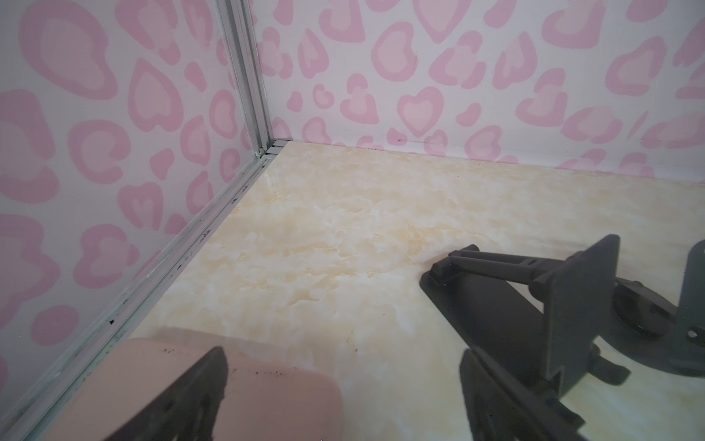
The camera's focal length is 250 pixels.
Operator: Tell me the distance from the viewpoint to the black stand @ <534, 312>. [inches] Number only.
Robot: 8.3
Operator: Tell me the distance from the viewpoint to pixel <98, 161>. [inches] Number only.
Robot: 9.8
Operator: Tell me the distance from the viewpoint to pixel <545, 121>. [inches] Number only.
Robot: 14.9
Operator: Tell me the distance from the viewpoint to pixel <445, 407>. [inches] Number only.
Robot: 6.7
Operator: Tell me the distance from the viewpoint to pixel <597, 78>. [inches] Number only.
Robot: 13.2
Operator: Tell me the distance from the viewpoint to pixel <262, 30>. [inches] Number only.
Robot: 15.6
